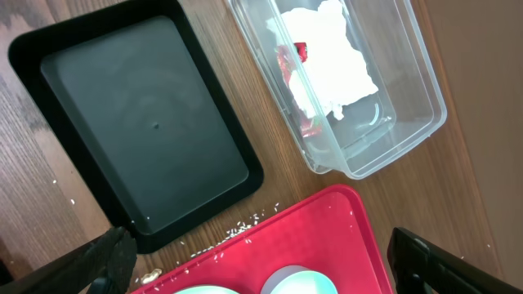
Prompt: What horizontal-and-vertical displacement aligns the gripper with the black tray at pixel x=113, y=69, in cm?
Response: 18.5 centimeters to the left and 1.5 centimeters up.

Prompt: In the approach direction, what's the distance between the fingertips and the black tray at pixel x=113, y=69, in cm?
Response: ~26.6 centimeters.

